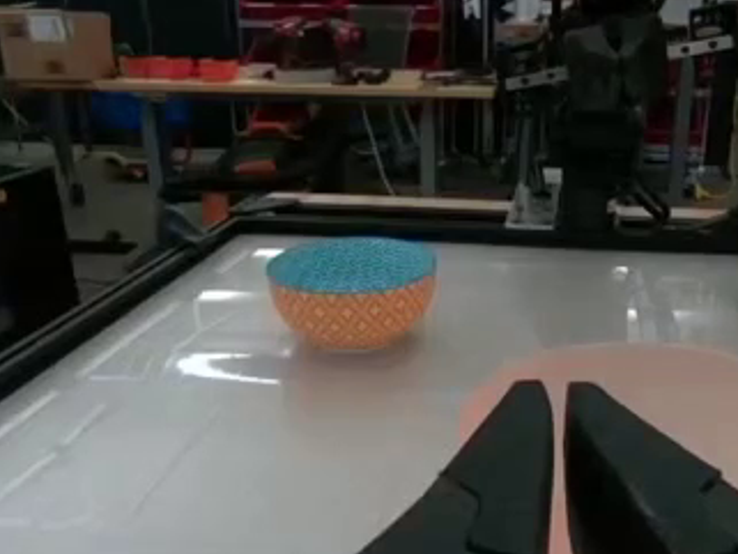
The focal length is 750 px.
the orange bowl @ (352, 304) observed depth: 52 cm
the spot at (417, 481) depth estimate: 41 cm
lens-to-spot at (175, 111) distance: 390 cm
